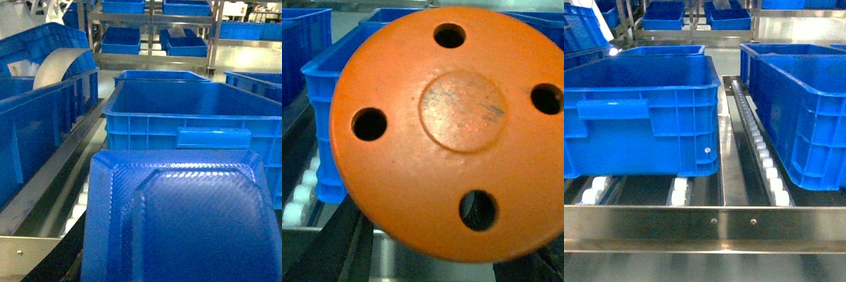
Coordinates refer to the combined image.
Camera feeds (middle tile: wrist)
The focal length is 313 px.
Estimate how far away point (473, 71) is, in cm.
7.9
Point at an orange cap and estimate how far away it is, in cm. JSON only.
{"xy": [464, 132], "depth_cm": 7.5}
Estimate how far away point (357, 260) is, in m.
0.077
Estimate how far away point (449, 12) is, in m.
0.083
